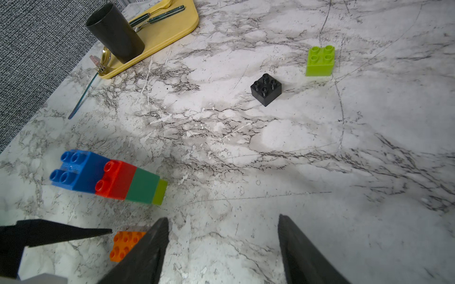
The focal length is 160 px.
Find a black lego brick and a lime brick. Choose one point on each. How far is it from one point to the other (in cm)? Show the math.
Black lego brick: pixel (266, 88), depth ≈ 22.5 cm
Lime brick: pixel (321, 56), depth ≈ 21.9 cm
Difference in the image plane ≈ 8.4 cm
Depth difference = 22.5 - 21.9 = 0.6 cm
Total distance = sqrt(difference in the image plane^2 + depth difference^2) = sqrt(8.4^2 + 0.6^2) = 8.4 cm
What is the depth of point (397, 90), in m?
0.188
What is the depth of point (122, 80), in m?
0.408
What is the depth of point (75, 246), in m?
0.243
